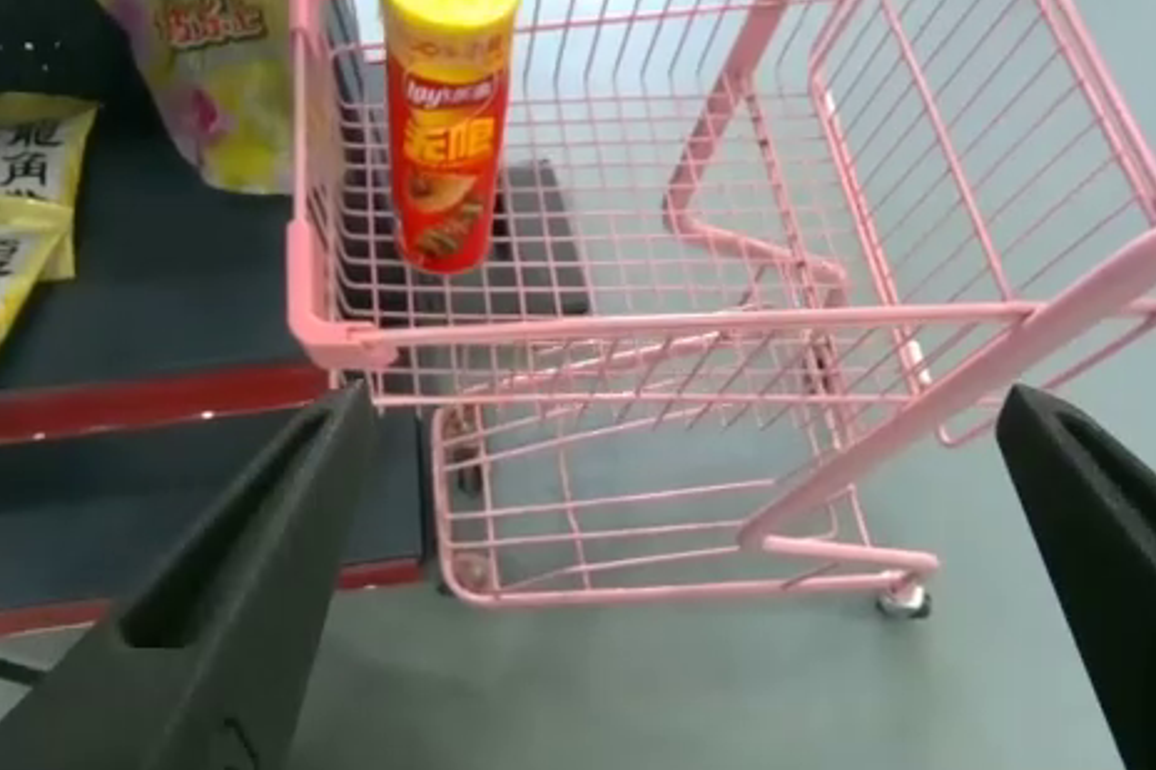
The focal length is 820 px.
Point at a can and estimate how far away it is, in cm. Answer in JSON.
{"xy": [449, 26], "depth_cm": 38.2}
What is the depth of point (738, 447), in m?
1.169
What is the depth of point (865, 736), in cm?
103.8
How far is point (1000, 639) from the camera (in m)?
1.096
